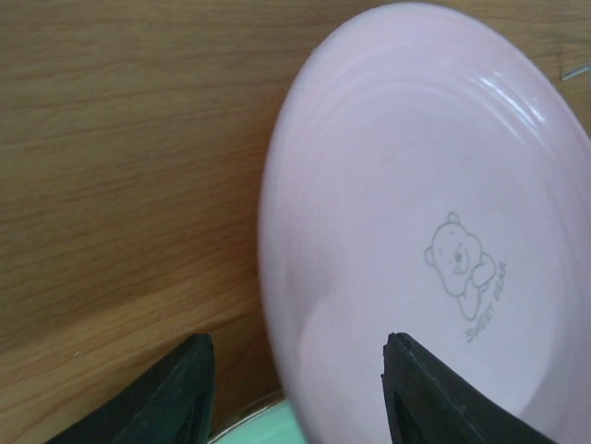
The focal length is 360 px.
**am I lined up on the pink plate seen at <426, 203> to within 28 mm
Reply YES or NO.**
NO

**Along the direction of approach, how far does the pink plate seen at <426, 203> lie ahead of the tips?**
58 mm

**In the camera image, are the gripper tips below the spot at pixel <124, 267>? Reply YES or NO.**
YES

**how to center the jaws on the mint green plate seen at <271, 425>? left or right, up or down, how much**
left by 7 mm, down by 28 mm

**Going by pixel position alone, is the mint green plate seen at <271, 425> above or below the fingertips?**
below

